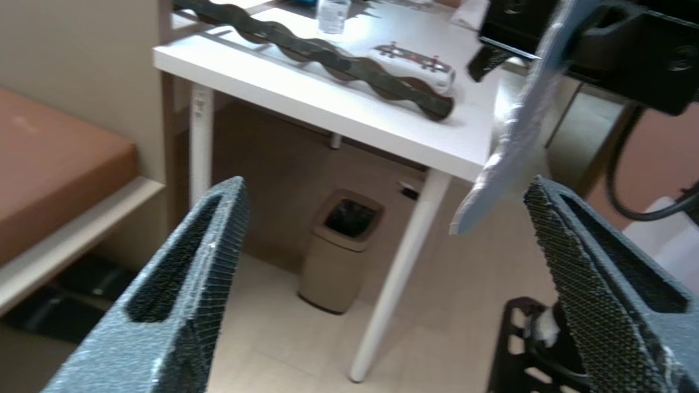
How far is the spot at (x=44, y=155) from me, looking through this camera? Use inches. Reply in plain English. The distance from the camera to the spot at (x=44, y=155) is 29.1 in.
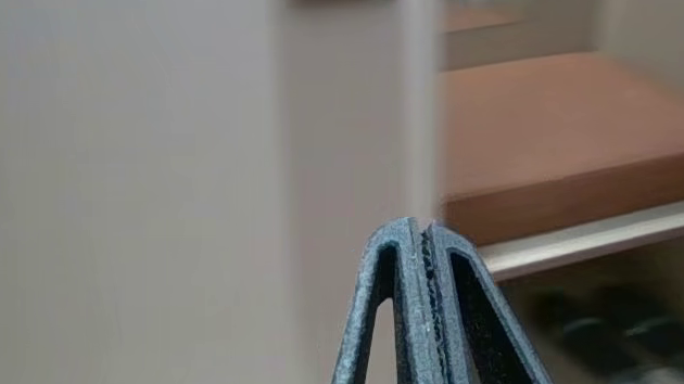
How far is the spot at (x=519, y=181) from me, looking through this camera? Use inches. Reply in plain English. The distance from the camera to the spot at (x=519, y=181) is 36.0 in.
